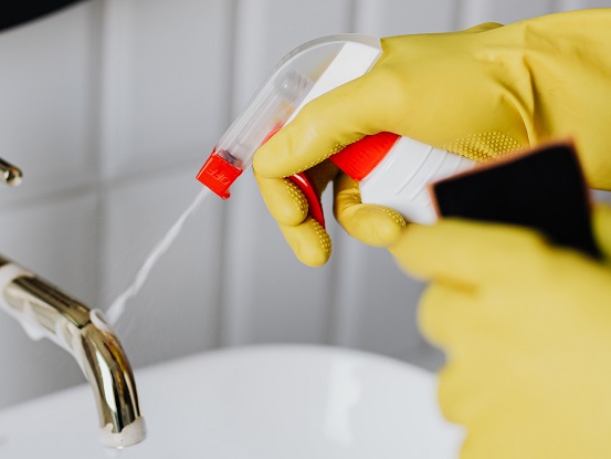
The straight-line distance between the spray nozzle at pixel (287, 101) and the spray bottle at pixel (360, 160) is 51 mm.
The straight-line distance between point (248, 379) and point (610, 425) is 413 mm.
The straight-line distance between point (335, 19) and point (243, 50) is 82 mm.
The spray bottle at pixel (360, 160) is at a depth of 1008 mm.
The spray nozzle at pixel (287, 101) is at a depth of 1021 mm.
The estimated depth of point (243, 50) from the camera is 1319 mm.
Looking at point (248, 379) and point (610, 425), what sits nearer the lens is point (610, 425).
